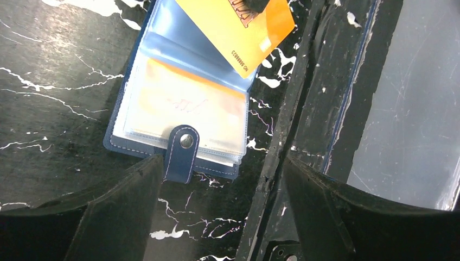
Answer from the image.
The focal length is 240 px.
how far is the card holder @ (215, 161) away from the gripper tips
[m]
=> 0.028
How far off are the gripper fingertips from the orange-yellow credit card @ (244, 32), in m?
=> 0.080
